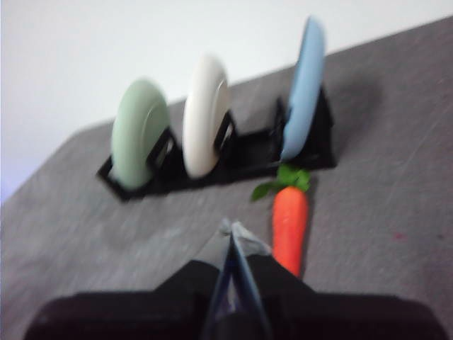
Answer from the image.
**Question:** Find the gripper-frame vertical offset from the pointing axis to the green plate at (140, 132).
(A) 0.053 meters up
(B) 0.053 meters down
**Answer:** (B) 0.053 meters down

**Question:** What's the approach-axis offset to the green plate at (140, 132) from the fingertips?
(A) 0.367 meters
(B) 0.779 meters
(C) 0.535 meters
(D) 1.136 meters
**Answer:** (A) 0.367 meters

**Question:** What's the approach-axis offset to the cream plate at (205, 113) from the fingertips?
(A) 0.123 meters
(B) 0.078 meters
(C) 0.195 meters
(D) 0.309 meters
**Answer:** (D) 0.309 meters

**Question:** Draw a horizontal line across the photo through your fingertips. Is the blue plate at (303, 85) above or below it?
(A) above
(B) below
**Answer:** (A) above

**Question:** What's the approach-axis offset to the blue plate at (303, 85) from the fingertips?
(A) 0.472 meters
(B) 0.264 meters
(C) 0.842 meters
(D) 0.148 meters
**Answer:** (B) 0.264 meters

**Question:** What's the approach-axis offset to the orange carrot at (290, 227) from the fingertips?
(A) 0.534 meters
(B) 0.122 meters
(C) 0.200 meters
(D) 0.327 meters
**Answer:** (C) 0.200 meters

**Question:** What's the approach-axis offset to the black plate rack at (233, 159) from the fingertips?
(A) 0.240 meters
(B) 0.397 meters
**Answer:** (B) 0.397 meters

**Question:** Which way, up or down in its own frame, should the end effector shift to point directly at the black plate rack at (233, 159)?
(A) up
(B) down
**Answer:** (B) down

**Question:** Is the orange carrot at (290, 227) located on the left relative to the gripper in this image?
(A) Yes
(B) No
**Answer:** (B) No

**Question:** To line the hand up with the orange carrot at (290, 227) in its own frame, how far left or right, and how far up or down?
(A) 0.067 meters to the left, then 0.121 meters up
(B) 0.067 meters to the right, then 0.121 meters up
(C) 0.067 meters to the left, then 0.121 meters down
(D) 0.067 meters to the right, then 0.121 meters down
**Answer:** (D) 0.067 meters to the right, then 0.121 meters down

